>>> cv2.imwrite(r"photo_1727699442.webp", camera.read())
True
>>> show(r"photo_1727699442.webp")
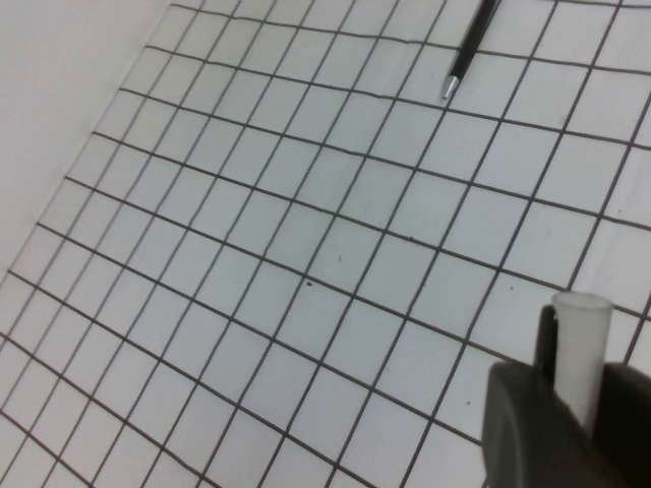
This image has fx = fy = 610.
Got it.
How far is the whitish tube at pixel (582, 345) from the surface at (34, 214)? The 3D distance between the whitish tube at pixel (582, 345) and the surface at (34, 214) comes to 0.532m.
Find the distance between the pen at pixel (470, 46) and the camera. The camera sees the pen at pixel (470, 46) at a depth of 0.429m.
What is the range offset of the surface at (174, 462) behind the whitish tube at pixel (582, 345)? Compared with the whitish tube at pixel (582, 345), the surface at (174, 462) is farther from the lens by 0.289m.
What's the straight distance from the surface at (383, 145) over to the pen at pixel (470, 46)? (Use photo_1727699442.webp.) The real-world distance between the surface at (383, 145) and the pen at pixel (470, 46) is approximately 0.090m.
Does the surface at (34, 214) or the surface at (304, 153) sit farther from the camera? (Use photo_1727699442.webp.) Comparing the surface at (304, 153) and the surface at (34, 214), the more distant object is the surface at (34, 214).
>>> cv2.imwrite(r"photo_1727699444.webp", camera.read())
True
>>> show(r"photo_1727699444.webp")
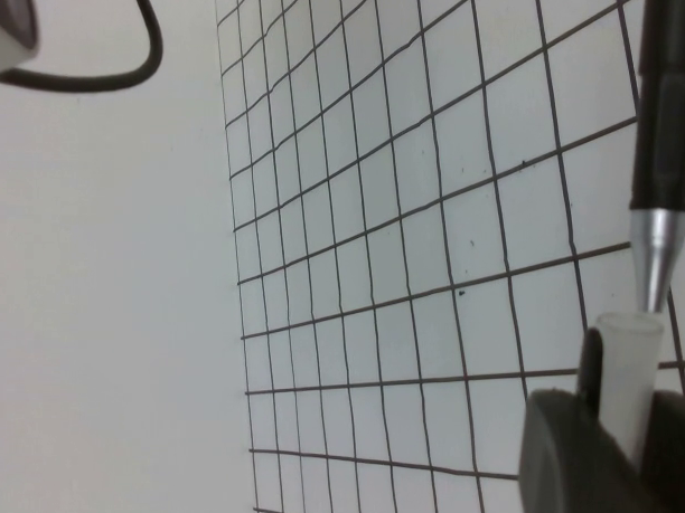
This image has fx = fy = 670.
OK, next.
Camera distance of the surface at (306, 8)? The z-distance from the camera to the surface at (306, 8) is 0.509m.
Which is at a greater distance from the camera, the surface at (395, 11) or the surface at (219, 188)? Measured from the camera, the farther of the surface at (395, 11) and the surface at (219, 188) is the surface at (219, 188).
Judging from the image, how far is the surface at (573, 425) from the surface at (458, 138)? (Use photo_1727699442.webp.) distance from the surface at (573, 425) to the surface at (458, 138) is roughly 0.342m
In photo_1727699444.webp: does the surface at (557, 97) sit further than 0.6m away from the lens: no
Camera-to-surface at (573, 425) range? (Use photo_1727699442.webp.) The depth of the surface at (573, 425) is 0.087m.
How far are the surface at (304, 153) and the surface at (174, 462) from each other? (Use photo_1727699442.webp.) In the real scene, the surface at (304, 153) and the surface at (174, 462) are separated by 0.233m, point to point.
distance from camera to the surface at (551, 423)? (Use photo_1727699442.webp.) The distance from the camera to the surface at (551, 423) is 0.087m.
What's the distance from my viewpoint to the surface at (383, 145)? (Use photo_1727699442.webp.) The distance from the camera to the surface at (383, 145) is 0.432m.
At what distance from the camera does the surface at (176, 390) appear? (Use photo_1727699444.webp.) The distance between the camera and the surface at (176, 390) comes out to 0.543m.
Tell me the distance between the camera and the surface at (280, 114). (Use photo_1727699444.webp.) Looking through the camera, the surface at (280, 114) is about 0.542m away.
